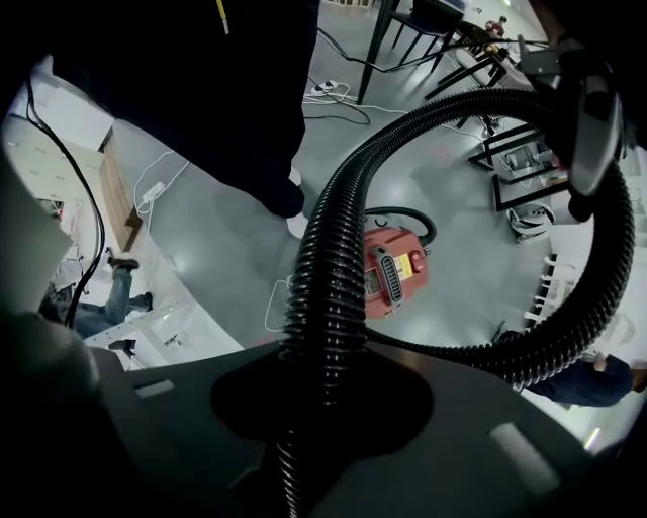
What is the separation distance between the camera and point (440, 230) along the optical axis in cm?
80.9

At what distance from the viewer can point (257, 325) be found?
0.787 metres

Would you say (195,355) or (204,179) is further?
(195,355)

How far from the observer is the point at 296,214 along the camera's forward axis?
69.5cm

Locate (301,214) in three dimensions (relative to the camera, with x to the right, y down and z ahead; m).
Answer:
(-0.107, -0.235, 0.724)

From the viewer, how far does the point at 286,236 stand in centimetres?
75.8

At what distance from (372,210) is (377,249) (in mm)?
496

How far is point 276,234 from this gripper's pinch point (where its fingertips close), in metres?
0.717

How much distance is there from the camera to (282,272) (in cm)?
77.3

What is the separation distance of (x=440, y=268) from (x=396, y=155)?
29.36 inches

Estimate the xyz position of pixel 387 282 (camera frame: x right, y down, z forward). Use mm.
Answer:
(139, 43, 316)

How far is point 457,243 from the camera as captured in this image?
2.701 feet

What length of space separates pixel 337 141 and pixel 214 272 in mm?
999

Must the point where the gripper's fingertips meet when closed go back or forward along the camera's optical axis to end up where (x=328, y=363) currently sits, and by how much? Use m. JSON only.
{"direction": "back", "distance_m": 0.032}

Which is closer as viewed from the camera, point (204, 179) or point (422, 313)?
point (204, 179)

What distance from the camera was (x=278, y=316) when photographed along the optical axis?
789 mm

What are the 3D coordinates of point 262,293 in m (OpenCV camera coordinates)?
(-0.327, 0.164, 0.776)

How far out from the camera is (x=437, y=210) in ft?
2.615

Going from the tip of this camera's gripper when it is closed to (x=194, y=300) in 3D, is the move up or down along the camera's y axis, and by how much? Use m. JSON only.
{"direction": "down", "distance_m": 0.180}

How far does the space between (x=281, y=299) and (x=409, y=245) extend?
0.659 metres

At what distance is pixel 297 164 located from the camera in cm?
72.3

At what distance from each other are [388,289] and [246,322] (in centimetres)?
79.3

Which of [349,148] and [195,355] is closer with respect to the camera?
[349,148]

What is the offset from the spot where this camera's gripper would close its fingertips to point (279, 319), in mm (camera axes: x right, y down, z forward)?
(-233, 252, 684)

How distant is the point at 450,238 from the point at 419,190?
0.370 metres
